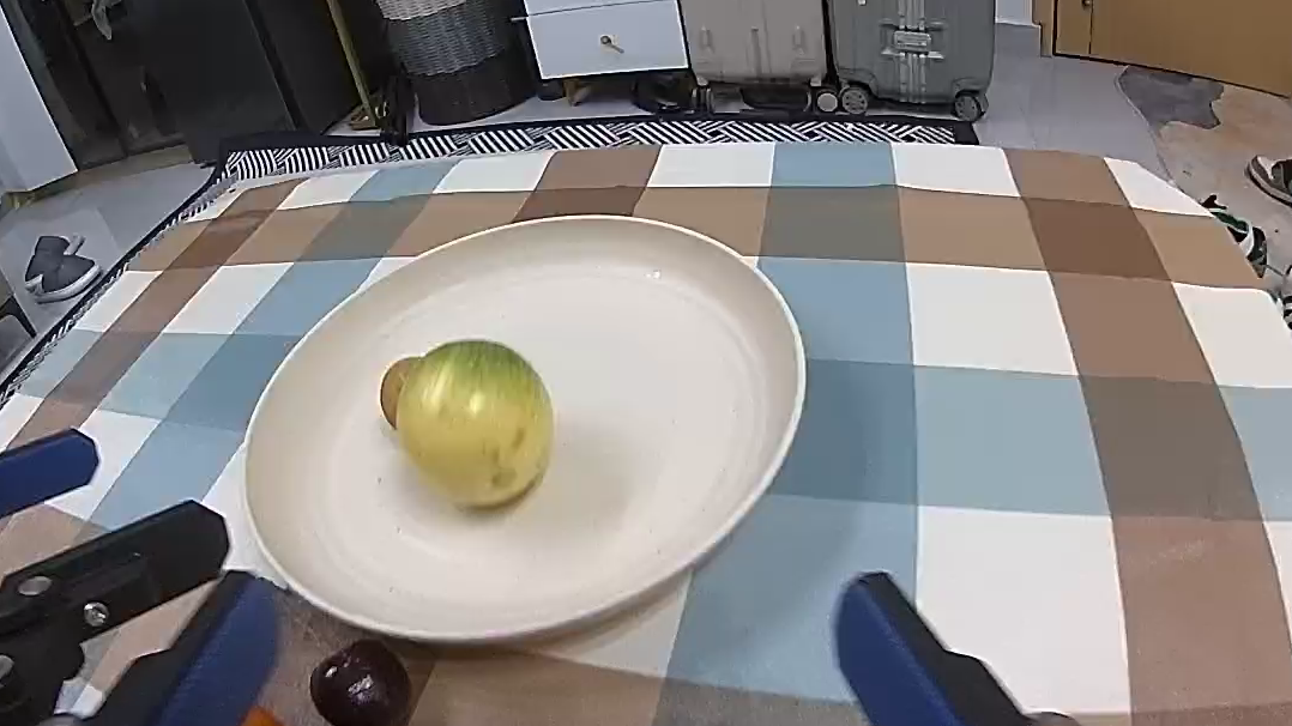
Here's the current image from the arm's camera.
Prompt: For a close-range photo scan at the same distance, which of the dark cherry at (360, 688) or the white plate at (666, 352) would take fewer shots to cover completely?
Response: the dark cherry

Prompt: Suppose the wrist-camera picture is spun 180 degrees. Of the yellow-green fruit at (474, 406) or the dark cherry at (360, 688), which ends up closer to the image's bottom?
Response: the yellow-green fruit

Prompt: Which of the yellow-green fruit at (474, 406) or the white plate at (666, 352) would throw a shadow covering more area if both stood equally far from a single light?
Response: the white plate

